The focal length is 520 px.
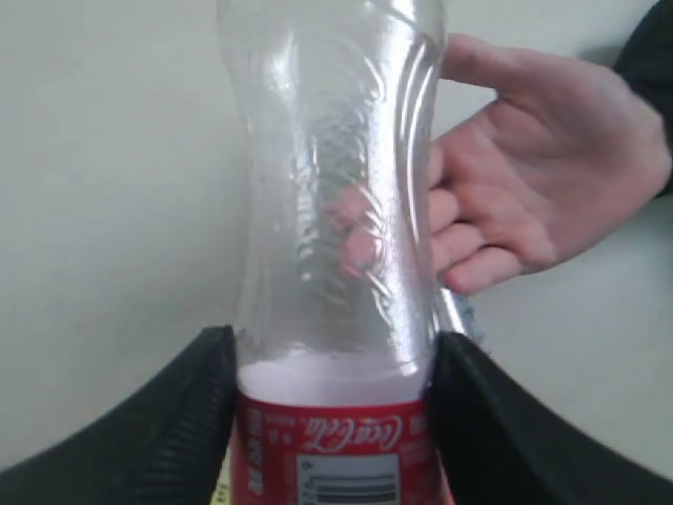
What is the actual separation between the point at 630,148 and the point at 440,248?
99mm

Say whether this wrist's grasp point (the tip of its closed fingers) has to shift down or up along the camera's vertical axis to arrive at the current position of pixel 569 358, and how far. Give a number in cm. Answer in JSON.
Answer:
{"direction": "down", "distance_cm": 5.8}

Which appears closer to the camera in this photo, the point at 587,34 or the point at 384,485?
the point at 384,485

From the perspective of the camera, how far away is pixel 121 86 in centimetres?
30.8

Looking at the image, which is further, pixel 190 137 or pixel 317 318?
pixel 190 137

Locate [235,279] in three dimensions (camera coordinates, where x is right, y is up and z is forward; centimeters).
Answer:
(-6.0, -3.0, 30.9)

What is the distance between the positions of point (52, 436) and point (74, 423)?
12 millimetres

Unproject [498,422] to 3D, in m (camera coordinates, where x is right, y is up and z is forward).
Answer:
(0.025, -0.030, 0.080)

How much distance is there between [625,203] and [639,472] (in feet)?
0.686

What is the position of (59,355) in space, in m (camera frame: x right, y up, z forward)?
(-0.147, -0.067, 0.279)

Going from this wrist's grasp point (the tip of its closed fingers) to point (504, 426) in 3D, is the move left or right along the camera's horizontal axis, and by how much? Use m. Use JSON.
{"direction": "right", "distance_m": 0.024}

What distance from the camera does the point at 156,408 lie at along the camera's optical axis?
0.265 feet

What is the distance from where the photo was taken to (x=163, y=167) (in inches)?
12.12

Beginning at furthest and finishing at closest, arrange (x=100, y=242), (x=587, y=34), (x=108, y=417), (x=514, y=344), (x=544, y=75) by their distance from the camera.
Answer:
(x=587, y=34)
(x=514, y=344)
(x=100, y=242)
(x=544, y=75)
(x=108, y=417)

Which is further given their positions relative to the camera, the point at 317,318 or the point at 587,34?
the point at 587,34

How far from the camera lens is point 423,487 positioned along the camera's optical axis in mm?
101

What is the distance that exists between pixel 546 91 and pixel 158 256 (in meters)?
0.221

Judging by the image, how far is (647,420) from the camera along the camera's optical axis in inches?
14.80

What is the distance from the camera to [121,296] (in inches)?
11.47

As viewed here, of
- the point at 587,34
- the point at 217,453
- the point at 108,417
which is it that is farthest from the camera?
the point at 587,34

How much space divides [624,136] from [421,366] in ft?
0.612

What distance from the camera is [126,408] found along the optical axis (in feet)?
0.267

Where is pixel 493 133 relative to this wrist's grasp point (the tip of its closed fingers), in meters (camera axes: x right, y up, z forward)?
(0.074, 0.077, 0.127)

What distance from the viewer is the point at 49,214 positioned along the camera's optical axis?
28.8cm

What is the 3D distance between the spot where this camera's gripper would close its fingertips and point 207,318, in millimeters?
198

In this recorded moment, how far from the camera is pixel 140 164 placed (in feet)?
0.999

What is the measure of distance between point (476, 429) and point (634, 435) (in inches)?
14.03
